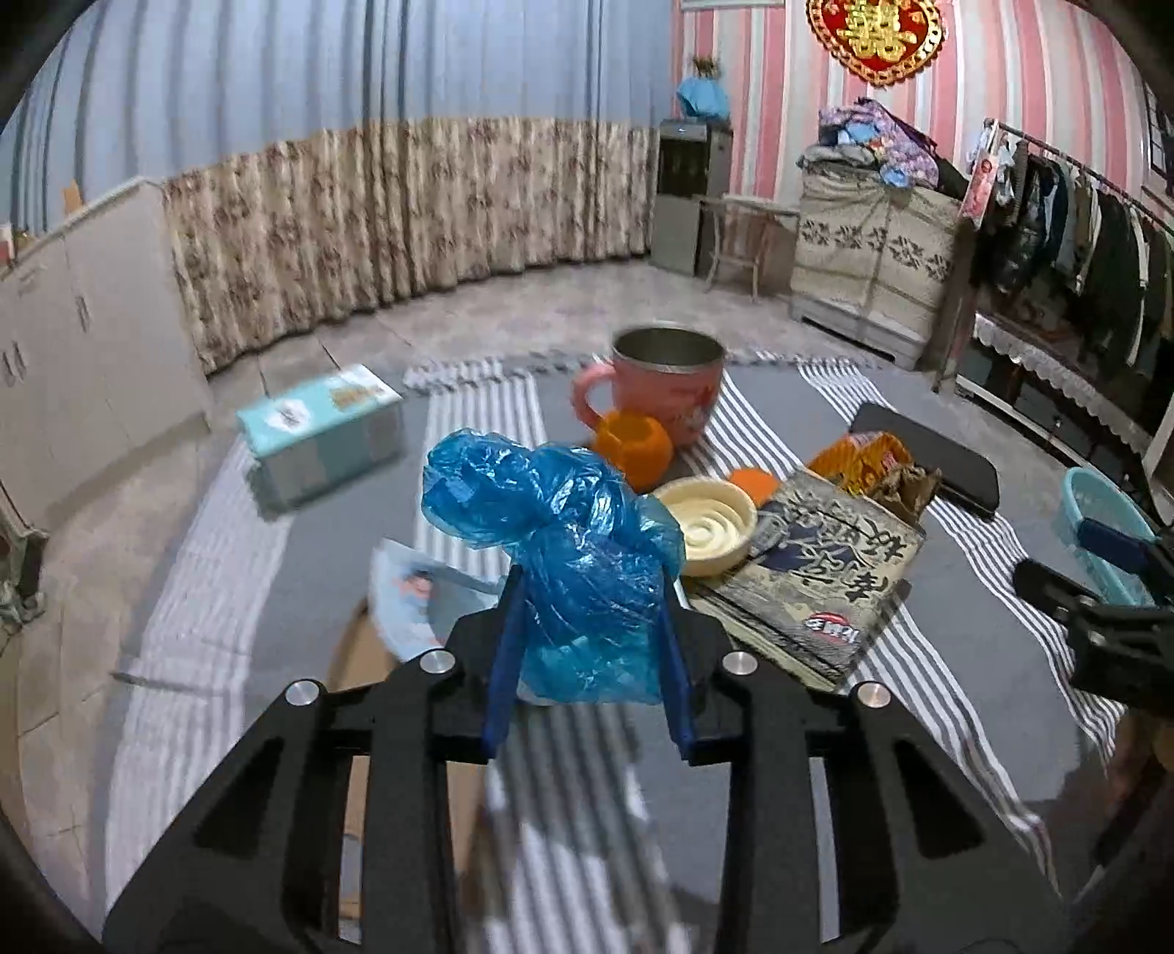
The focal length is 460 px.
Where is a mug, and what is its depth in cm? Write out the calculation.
Pixel: (665, 386)
Opposite edges: (590, 365), (717, 397)
Span in pixels = √((717 - 590)² + (397 - 365)²) = 131 px
True span ≈ 8.4 cm
Distance from the camera = focal length × true span / span in pixels = 460 × 8.4 / 131 = 29.5 cm
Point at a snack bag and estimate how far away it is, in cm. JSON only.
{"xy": [815, 580], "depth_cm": 20.3}
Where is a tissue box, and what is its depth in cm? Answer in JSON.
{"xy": [322, 434], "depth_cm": 25.0}
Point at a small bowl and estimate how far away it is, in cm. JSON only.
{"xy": [709, 523], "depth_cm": 24.4}
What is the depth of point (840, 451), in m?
0.287
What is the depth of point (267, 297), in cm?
157.0
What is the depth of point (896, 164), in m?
1.294
